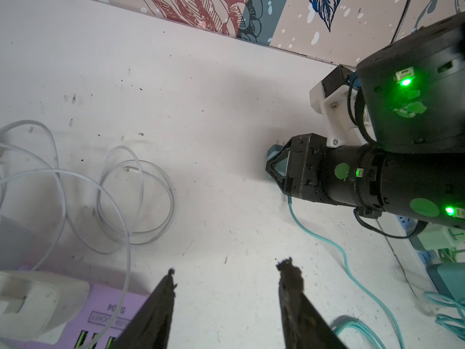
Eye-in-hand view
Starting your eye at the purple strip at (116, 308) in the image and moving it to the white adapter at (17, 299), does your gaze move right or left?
Left.
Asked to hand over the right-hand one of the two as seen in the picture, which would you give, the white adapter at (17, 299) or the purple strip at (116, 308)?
The purple strip.
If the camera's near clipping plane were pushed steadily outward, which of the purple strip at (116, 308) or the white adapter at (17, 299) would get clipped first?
The white adapter.
